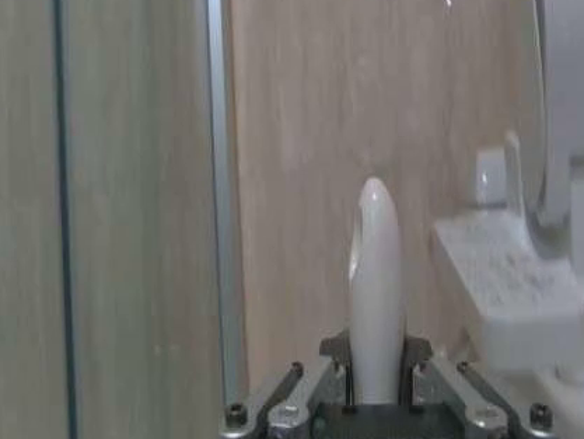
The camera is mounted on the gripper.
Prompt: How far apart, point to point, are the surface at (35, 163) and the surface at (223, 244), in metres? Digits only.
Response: 0.349

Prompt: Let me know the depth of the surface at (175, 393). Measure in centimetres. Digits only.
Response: 70.4

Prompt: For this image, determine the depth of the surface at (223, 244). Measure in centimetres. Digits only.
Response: 72.9

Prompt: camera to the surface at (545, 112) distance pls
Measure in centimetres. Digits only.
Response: 36.9

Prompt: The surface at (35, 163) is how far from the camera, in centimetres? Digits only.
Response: 83.0

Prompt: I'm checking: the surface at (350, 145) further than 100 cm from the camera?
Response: no

